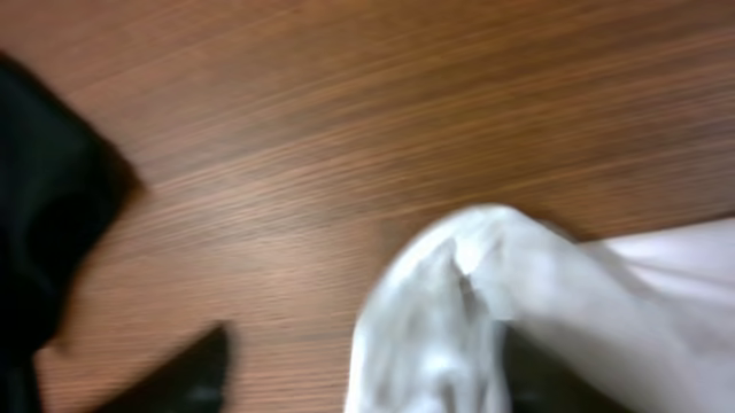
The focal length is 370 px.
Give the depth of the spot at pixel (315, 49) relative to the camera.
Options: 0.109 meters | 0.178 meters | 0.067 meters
0.178 meters
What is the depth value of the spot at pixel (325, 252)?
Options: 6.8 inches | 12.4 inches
6.8 inches
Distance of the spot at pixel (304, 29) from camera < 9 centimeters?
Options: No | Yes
No
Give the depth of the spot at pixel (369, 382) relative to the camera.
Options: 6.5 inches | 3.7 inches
6.5 inches
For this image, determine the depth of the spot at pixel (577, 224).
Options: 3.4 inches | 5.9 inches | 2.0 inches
5.9 inches
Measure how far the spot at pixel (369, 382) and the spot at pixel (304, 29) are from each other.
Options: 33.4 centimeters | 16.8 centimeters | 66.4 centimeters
16.8 centimeters
